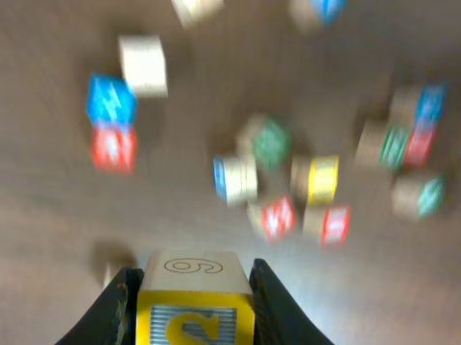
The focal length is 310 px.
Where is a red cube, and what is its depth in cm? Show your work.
Location: (114, 140)
Edges: (93, 148), (136, 150)
Apparent size = √((136 - 93)² + (150 - 148)²) = 43 px
True size ≈ 3.2 cm
Depth = focal length · true size / apparent size = 310 · 3.2 / 43 = 23.1 cm
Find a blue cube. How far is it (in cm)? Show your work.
Location: (112, 101)
Edges: (88, 98), (137, 103)
Apparent size = √((137 - 88)² + (103 - 98)²) = 49 px
True size ≈ 3.6 cm
Depth = focal length · true size / apparent size = 310 · 3.6 / 49 = 22.8 cm
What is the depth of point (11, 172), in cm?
25.4
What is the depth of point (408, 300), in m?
0.403
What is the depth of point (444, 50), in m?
0.340
